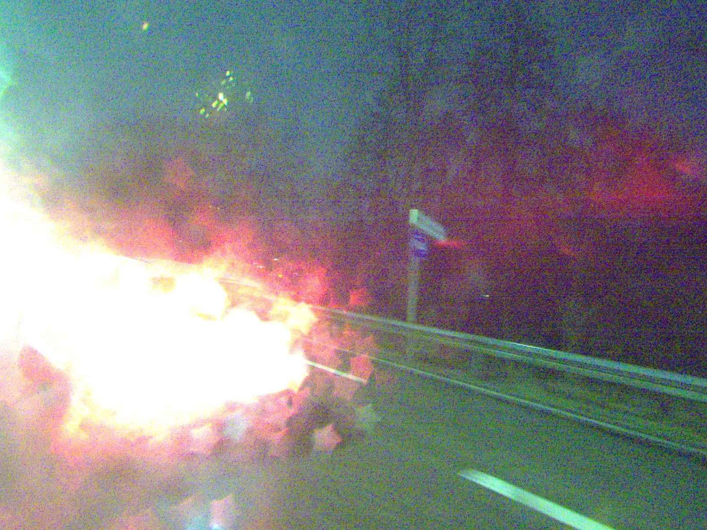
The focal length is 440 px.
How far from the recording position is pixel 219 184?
2074cm

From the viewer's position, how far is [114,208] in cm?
3518

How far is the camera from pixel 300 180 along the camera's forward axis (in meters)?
22.7

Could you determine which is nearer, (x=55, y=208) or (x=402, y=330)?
(x=402, y=330)

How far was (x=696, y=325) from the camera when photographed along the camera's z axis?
34.4 ft

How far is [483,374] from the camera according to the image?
8711 mm

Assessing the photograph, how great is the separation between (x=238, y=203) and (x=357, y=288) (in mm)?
32687

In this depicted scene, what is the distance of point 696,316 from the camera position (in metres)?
8.83

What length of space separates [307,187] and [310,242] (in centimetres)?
2391

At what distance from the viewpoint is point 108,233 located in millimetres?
37127

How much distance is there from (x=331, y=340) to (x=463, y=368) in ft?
10.2

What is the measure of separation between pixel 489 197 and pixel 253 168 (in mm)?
11359

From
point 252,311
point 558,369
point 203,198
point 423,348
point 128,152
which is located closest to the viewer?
point 252,311

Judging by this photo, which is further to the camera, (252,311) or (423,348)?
(423,348)

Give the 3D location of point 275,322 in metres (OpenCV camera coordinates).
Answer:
(-0.71, 0.51, 4.00)

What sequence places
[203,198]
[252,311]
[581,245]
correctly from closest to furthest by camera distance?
[252,311] < [581,245] < [203,198]

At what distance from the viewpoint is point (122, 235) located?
38600 mm

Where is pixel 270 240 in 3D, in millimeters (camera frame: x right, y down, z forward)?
(-4389, -1258, 23165)

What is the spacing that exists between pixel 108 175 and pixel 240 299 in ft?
128

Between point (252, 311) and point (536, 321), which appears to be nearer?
point (252, 311)

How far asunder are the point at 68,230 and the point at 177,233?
1434 inches

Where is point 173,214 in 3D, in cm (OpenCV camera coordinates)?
(-1231, -330, 2993)

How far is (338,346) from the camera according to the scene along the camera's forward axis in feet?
32.6
